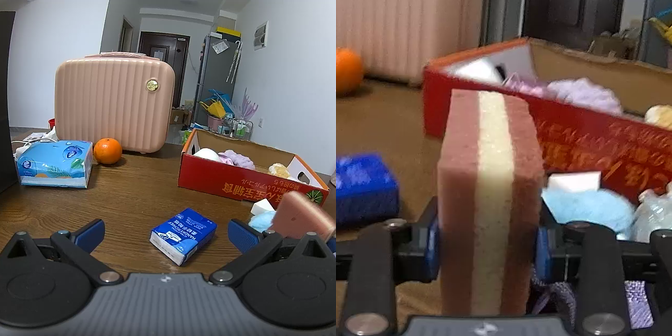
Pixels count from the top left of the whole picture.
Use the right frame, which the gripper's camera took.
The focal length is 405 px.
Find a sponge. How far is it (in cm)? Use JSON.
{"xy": [489, 197], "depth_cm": 10.4}
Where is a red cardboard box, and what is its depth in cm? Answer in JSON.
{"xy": [622, 148], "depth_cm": 29.1}
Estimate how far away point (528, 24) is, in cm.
486.7
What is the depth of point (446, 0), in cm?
48.6
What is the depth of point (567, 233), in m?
0.102
